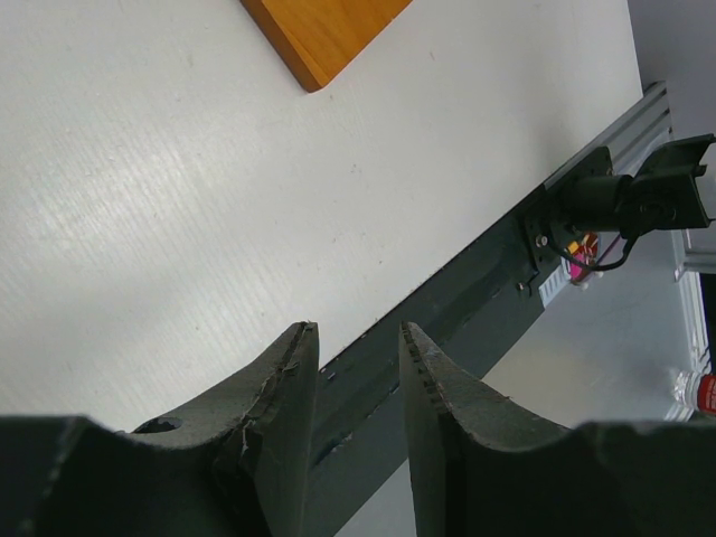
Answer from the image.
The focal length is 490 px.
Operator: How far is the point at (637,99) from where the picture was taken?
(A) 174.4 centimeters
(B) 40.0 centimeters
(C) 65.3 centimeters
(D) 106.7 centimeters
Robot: (C) 65.3 centimeters
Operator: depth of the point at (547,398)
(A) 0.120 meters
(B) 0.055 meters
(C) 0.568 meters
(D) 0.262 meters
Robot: (C) 0.568 meters
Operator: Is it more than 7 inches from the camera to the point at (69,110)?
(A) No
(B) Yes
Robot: (B) Yes
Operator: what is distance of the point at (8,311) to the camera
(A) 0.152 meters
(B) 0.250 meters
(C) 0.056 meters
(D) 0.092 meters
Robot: (B) 0.250 meters
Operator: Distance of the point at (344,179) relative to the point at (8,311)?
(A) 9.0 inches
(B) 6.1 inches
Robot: (A) 9.0 inches
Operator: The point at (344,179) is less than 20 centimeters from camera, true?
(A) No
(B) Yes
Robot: (A) No
